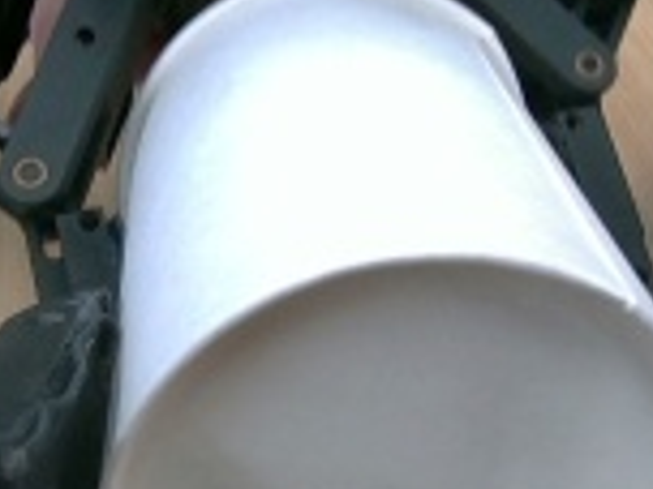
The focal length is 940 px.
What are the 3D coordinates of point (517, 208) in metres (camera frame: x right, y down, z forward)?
(0.016, -0.003, 0.079)

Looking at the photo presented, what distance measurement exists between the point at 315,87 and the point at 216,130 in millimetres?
11

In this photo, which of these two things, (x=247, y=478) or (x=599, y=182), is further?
(x=599, y=182)

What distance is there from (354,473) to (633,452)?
0.024 meters

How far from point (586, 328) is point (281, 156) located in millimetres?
31

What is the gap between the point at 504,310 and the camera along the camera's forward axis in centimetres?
7.4

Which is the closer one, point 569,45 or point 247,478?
point 247,478

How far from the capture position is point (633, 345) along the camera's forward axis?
0.075 meters

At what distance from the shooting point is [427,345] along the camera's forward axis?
75 millimetres

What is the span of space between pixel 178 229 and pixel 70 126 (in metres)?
0.066

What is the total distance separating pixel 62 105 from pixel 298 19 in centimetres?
4.9

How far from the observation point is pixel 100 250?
0.150 metres

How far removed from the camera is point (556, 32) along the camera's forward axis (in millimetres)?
157

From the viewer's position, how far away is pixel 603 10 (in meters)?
0.165

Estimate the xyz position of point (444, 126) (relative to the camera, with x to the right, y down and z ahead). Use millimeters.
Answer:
(11, -11, 89)

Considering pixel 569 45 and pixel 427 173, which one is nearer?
pixel 427 173

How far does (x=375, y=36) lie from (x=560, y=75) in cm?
5.7

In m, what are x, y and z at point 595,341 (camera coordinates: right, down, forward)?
(0.021, 0.008, 0.075)

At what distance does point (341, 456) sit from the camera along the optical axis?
0.256ft

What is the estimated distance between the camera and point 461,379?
7.6 centimetres

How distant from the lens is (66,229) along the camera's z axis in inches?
5.87
